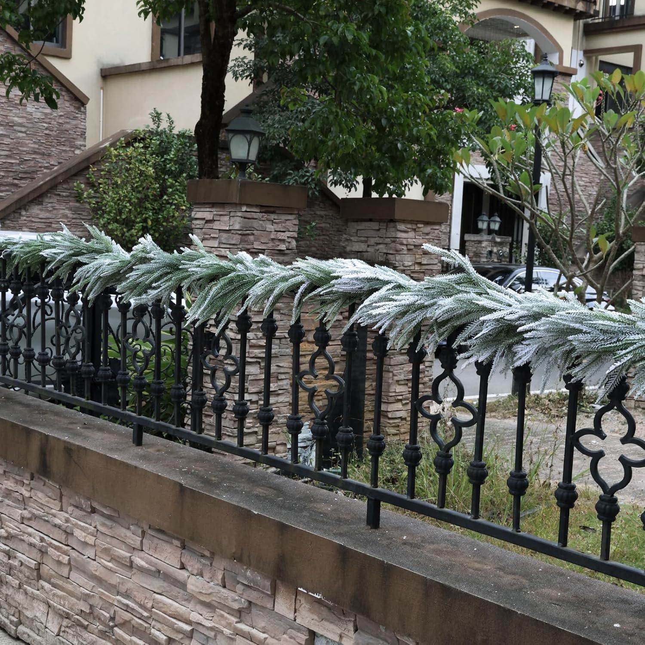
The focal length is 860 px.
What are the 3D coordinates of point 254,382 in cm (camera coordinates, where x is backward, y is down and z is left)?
(-694, 48, 54)

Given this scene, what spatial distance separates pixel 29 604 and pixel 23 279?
1.99 meters

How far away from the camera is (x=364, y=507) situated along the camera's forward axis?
3.23 m

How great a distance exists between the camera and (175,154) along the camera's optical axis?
18.0 meters

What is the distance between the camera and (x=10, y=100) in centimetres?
1927

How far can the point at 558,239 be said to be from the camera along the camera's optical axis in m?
11.0

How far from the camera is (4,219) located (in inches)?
671

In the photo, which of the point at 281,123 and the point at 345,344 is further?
the point at 281,123

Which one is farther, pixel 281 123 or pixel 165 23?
pixel 165 23

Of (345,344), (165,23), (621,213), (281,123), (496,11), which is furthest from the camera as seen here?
(496,11)

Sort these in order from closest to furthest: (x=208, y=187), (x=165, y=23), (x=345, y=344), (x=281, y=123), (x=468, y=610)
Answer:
(x=468, y=610), (x=345, y=344), (x=208, y=187), (x=281, y=123), (x=165, y=23)

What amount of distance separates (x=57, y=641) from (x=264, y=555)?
1.75m

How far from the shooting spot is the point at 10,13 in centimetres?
923

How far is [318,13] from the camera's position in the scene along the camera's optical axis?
31.4 ft

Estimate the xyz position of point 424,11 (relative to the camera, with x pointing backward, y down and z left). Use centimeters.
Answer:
(-1588, -572, -187)

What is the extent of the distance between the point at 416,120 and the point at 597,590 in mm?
9458

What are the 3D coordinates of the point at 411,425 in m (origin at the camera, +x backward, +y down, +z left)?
(-3.08, 0.37, -0.32)

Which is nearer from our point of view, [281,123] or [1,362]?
[1,362]

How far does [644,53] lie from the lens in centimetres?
3231

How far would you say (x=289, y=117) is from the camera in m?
15.6

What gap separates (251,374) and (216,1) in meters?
4.76

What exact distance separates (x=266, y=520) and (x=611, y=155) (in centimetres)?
883

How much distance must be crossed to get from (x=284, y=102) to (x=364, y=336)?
568 cm
